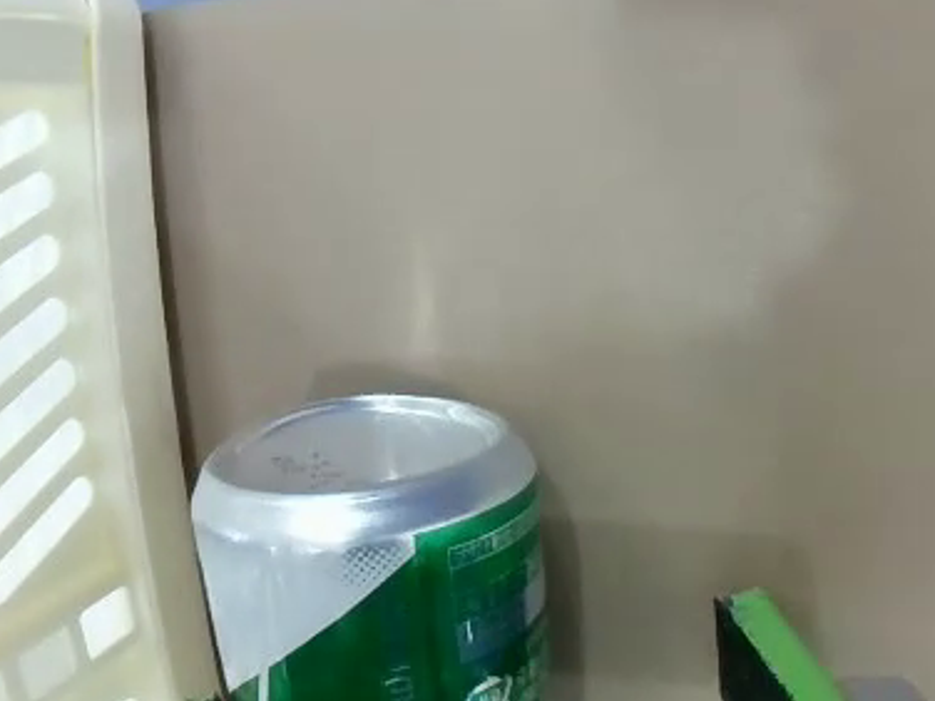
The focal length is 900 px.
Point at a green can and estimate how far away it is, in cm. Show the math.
Position in the image: (399, 697)
Edge pixels: (226, 675), (546, 667)
Size in pixels = √((546 − 226)² + (675 − 667)²) = 320 px
Real size ≈ 4.3 cm
Distance from the camera = focal length × real size / size in pixels = 900 × 4.3 / 320 = 12.1 cm
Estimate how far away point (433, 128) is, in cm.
14.4
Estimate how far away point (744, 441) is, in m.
0.134
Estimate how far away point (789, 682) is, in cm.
10.0
